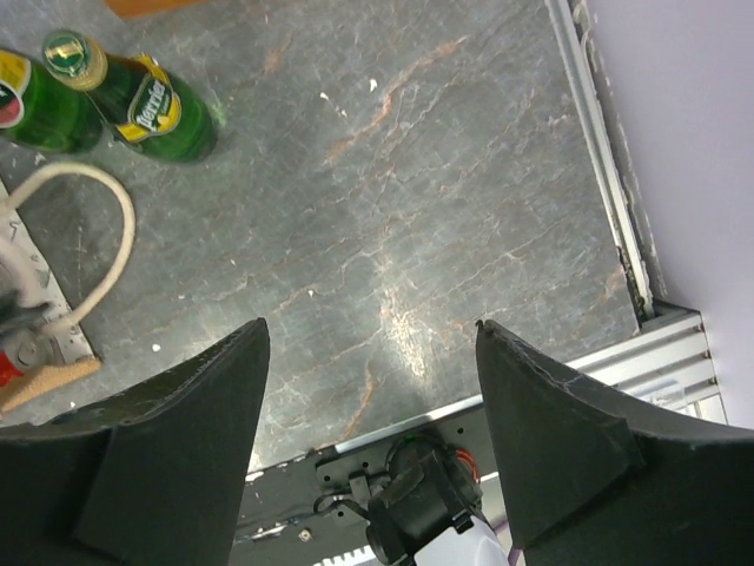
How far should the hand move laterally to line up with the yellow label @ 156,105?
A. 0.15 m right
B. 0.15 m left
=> B
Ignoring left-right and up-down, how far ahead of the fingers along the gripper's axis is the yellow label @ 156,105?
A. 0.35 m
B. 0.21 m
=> B
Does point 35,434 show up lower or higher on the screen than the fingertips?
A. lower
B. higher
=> A
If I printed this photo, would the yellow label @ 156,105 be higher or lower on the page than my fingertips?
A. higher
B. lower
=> A
